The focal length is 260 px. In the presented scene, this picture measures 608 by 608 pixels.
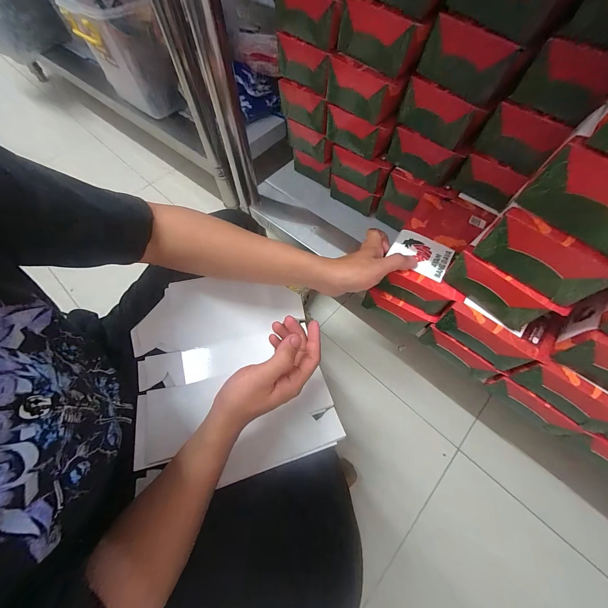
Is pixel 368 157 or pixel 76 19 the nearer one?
pixel 368 157

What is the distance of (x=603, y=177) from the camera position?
208 millimetres

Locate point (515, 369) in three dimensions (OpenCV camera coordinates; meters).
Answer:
(0.287, 0.088, 0.357)

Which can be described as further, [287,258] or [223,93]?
[223,93]

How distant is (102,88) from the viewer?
86.4cm

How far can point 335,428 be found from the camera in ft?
1.316

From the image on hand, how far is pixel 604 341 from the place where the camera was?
27.3cm

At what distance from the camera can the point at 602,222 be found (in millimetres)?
234

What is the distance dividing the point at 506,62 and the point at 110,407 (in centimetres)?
68.1

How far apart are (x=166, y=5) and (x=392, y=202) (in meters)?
0.525

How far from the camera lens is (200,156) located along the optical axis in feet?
2.421

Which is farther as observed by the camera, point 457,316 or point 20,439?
point 457,316

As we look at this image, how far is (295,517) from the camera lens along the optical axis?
37.5cm

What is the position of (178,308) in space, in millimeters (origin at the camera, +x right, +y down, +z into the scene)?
(-226, 8, 473)

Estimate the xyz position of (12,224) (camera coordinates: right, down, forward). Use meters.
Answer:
(-0.291, -0.080, 0.264)

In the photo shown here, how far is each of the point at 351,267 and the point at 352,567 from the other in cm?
37.4

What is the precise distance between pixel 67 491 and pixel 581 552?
83.0cm

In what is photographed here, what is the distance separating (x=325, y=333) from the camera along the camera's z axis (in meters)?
0.683

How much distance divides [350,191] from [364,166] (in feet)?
0.254

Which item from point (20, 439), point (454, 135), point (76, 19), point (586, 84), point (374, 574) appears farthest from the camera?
point (76, 19)

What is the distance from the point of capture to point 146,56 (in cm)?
67.1

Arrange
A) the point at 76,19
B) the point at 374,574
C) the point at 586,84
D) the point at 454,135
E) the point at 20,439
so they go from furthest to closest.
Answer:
the point at 76,19 → the point at 374,574 → the point at 454,135 → the point at 586,84 → the point at 20,439

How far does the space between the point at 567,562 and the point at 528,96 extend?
30.49 inches
